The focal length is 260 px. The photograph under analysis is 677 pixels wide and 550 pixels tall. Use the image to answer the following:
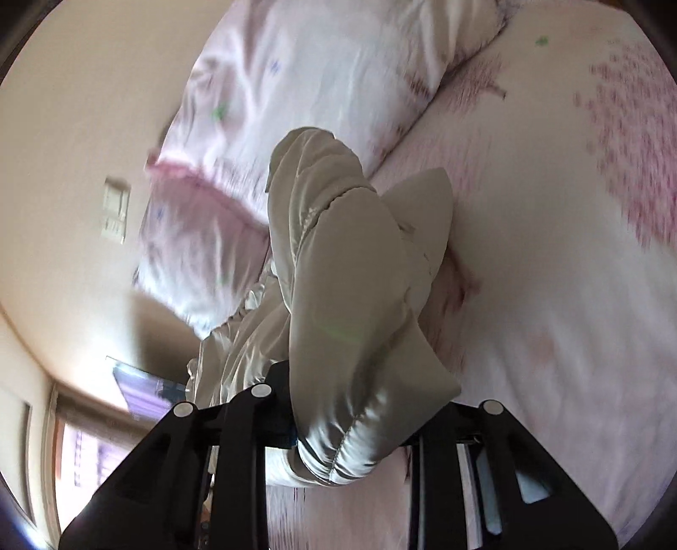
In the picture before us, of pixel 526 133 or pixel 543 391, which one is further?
pixel 526 133

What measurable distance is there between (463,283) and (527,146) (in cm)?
12.7

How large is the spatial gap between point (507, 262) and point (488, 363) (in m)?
0.066

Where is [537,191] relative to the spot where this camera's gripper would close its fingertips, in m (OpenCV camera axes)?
(0.137, -0.097, 0.006)

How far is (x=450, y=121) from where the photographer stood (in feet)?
0.788

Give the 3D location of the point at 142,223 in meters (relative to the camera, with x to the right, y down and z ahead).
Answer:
(-0.452, -0.126, 0.468)

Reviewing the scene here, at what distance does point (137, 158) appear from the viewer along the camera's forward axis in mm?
408

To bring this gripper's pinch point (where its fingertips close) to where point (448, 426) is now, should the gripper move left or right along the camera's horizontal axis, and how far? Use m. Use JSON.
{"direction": "right", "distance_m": 0.030}

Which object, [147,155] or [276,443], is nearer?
[276,443]

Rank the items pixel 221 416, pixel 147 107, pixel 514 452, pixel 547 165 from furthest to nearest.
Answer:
1. pixel 147 107
2. pixel 547 165
3. pixel 221 416
4. pixel 514 452

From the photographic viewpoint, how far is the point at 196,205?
0.448 meters

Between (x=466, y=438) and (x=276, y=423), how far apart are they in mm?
60

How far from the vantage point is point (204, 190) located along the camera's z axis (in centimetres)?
44.6

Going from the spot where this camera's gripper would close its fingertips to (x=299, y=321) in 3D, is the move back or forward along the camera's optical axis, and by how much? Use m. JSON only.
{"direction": "back", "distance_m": 0.045}

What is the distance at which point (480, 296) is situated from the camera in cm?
15.7

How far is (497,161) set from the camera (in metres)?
0.173

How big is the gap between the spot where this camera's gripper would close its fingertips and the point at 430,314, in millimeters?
92

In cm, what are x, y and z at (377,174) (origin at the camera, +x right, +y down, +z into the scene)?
(5.3, -14.0, 33.2)

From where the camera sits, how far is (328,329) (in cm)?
7.9

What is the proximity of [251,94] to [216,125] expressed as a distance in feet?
0.252

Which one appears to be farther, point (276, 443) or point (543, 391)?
point (543, 391)

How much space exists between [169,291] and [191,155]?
0.375 meters

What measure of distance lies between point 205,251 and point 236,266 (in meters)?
0.077

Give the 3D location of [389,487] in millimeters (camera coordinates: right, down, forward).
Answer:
(40, 167, 156)

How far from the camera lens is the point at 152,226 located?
18.20 inches

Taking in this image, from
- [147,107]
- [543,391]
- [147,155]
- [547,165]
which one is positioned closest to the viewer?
[543,391]

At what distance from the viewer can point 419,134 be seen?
28.1 centimetres
